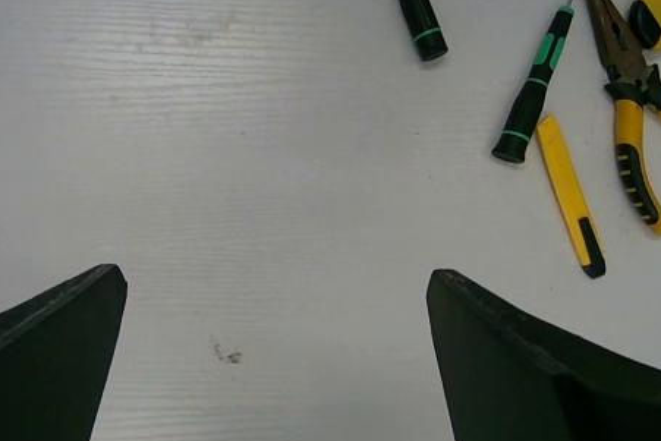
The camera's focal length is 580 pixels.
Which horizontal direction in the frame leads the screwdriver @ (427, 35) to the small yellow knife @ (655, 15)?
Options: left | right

right

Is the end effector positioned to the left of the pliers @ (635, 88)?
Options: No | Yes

Yes

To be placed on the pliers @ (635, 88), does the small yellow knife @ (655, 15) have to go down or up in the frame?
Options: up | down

down

